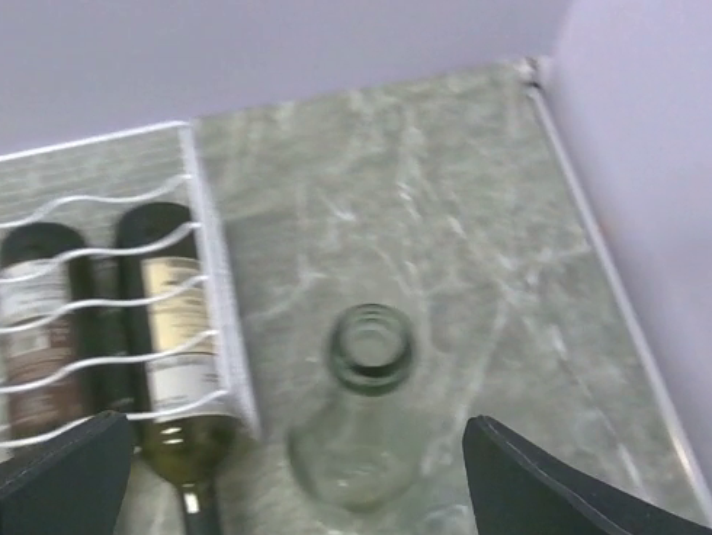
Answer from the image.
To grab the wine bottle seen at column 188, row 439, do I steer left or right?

Left.

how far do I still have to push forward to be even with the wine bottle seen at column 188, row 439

150 millimeters.

